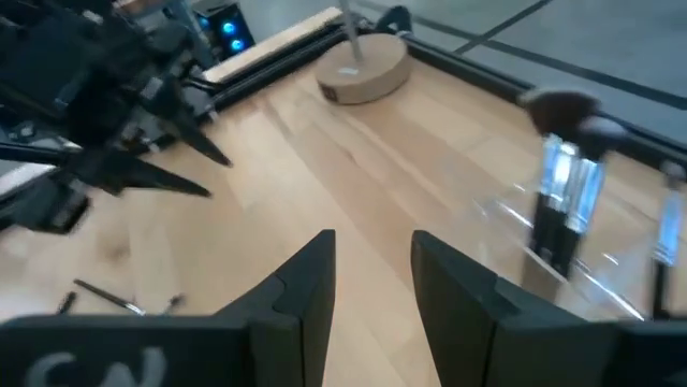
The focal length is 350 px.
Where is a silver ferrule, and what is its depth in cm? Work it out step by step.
Position in the image: (585, 188)
Opposite edges: (572, 229), (594, 162)
Apparent size = sqrt((594 - 572)^2 + (229 - 162)^2) = 71 px
Physical size ≈ 4.5 cm
Depth = focal length * physical size / apparent size = 350 * 4.5 / 71 = 22.2 cm
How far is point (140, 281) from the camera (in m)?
0.375
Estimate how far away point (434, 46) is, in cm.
50.9
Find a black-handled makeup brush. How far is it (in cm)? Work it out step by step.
Position in the image: (602, 132)
Opposite edges: (551, 259), (607, 119)
Apparent size = sqrt((607 - 551)^2 + (259 - 119)^2) = 151 px
Physical size ≈ 9.3 cm
Depth = focal length * physical size / apparent size = 350 * 9.3 / 151 = 21.6 cm
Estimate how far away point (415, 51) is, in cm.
52.5
